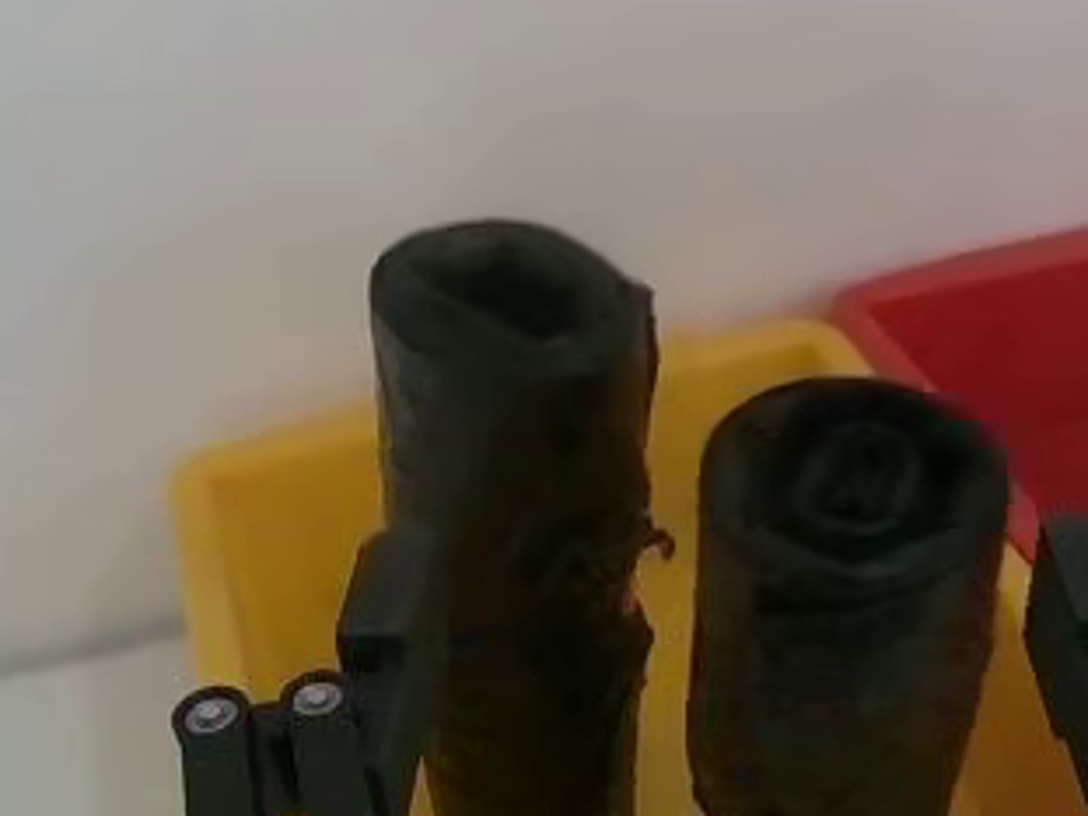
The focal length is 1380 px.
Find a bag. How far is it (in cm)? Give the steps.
Location: (837, 639)
Edge pixels: (695, 614), (999, 629)
Size in pixels = √((999 - 695)² + (629 - 614)²) = 304 px
Real size ≈ 4.4 cm
Depth = focal length × real size / size in pixels = 1380 × 4.4 / 304 = 20.0 cm
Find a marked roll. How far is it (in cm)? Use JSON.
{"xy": [509, 572], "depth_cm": 24.7}
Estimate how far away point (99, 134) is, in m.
0.29
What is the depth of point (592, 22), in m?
0.33
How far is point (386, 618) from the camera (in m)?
0.16
